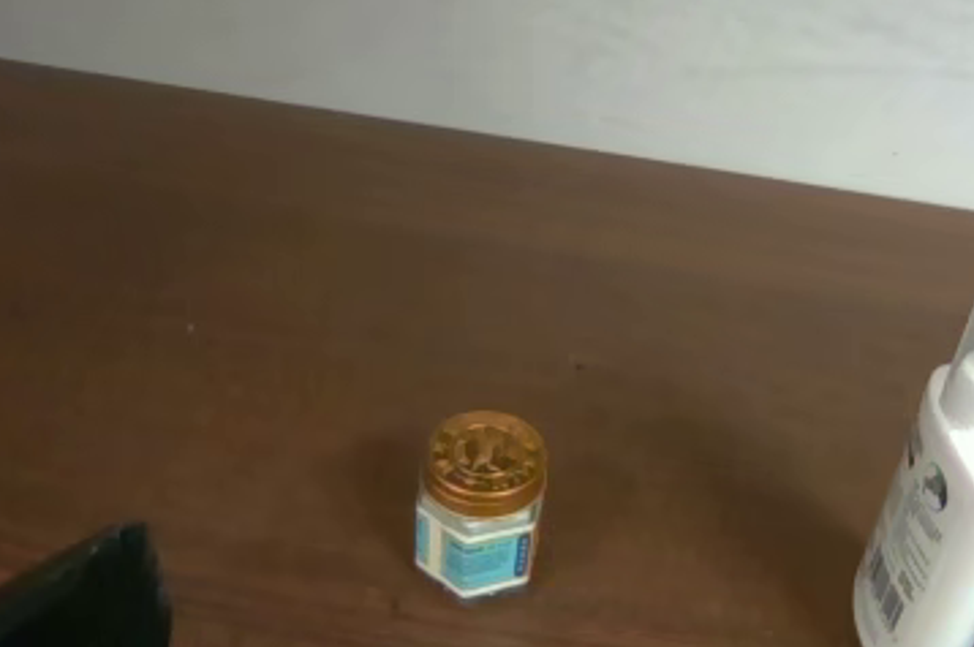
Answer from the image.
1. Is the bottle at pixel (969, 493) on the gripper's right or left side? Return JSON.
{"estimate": "right"}
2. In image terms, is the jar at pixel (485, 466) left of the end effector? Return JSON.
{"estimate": true}
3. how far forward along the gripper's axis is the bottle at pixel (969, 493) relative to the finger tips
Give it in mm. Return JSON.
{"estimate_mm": 109}
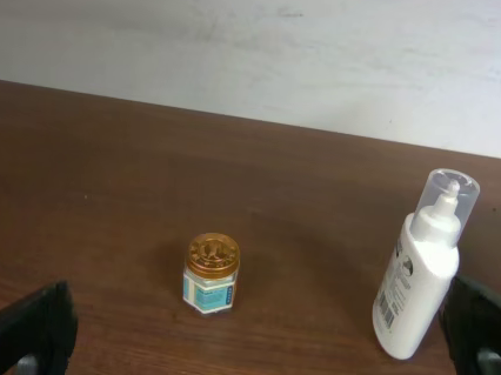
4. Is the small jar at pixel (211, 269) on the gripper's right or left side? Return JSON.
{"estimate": "left"}
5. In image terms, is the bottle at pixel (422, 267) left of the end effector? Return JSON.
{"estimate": false}
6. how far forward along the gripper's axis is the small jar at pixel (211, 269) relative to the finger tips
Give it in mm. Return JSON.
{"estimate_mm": 138}
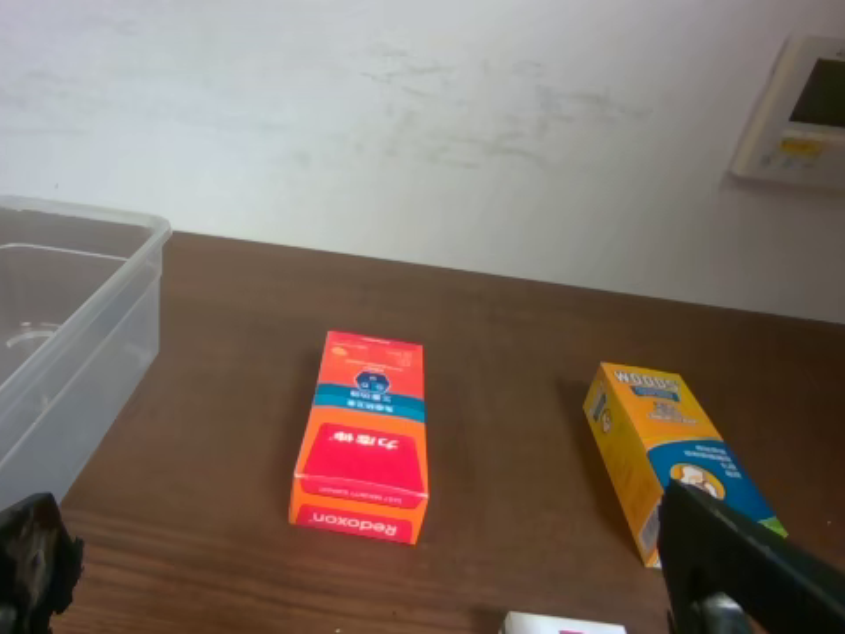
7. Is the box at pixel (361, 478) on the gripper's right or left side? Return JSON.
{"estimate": "right"}
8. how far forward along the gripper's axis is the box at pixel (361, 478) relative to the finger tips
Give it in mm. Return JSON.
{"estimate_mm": 155}
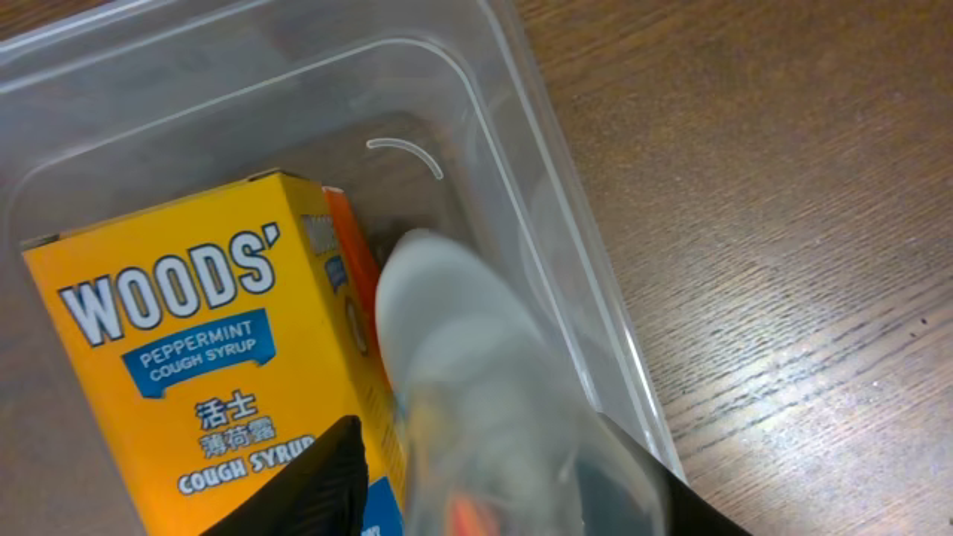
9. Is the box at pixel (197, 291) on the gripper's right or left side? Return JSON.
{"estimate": "left"}
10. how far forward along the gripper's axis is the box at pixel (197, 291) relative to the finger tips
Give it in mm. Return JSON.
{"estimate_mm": 20}
